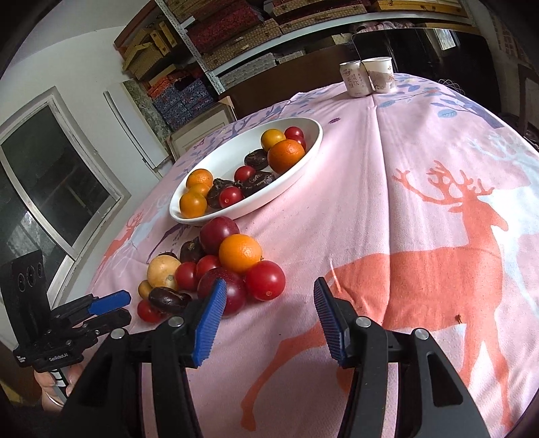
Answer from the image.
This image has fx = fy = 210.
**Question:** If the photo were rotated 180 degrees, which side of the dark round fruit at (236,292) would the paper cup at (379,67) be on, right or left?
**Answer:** Left.

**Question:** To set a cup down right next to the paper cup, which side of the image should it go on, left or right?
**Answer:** Right.

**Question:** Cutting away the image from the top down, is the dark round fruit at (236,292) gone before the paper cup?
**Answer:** No.

